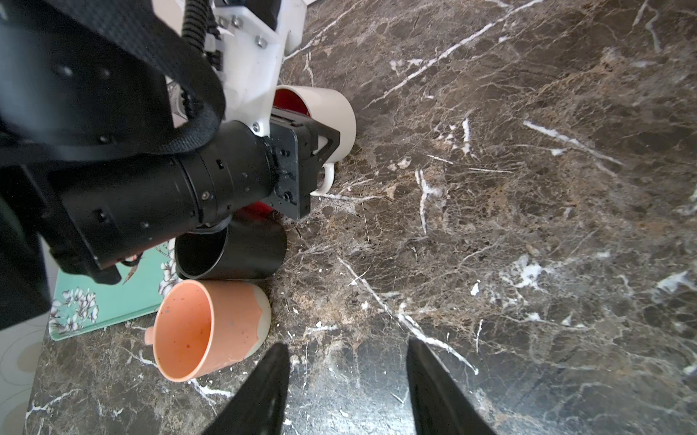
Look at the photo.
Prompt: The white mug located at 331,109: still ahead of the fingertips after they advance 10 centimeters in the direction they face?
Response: Yes

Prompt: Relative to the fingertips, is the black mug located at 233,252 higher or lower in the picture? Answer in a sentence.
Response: The black mug located at 233,252 is higher in the picture.

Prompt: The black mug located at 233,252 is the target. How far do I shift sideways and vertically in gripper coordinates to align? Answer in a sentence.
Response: To line the gripper up with the black mug located at 233,252 in its own frame, it should move 11.5 centimeters to the left and 5.7 centimeters down.

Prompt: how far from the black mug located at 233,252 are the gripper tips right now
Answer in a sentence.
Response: The black mug located at 233,252 lies roughly 19.5 centimeters from the fingertips.

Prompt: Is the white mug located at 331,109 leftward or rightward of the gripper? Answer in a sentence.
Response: Relative to the end effector, the white mug located at 331,109 falls on the left.

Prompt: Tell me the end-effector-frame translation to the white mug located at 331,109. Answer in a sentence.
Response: In the end effector's own frame, reaching the white mug located at 331,109 takes a move of 1.5 centimeters to the left, 6.5 centimeters up and 21.7 centimeters forward.

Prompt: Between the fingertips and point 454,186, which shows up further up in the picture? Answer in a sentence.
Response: Point 454,186 is further up in the picture.

